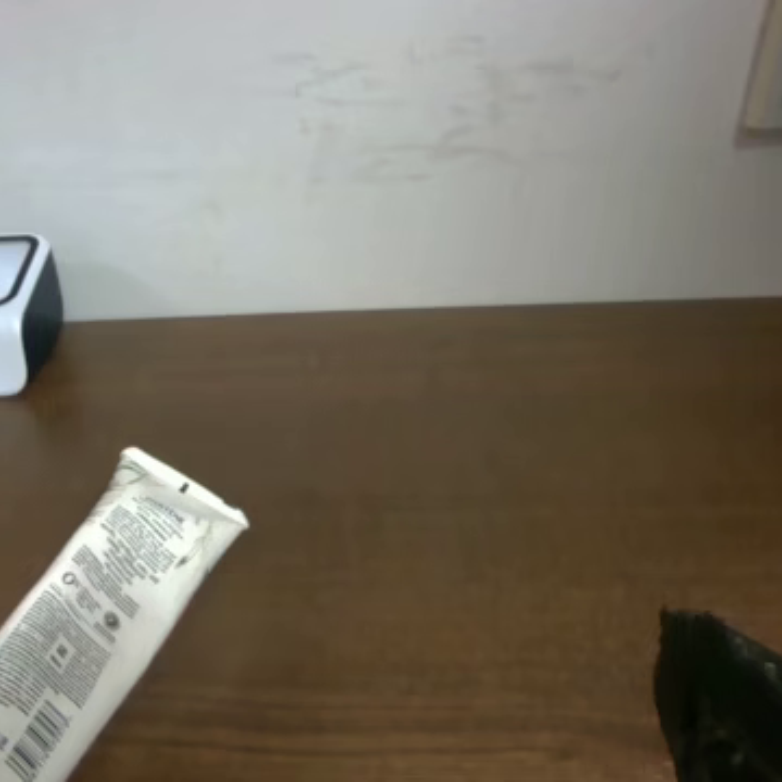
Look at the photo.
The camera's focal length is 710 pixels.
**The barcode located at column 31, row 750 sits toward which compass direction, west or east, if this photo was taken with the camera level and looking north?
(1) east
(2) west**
2

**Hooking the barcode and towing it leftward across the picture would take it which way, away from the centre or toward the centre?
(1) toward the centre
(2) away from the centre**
2

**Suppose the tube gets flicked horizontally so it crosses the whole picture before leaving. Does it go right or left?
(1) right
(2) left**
1

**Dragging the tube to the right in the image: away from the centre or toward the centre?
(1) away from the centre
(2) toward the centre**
2

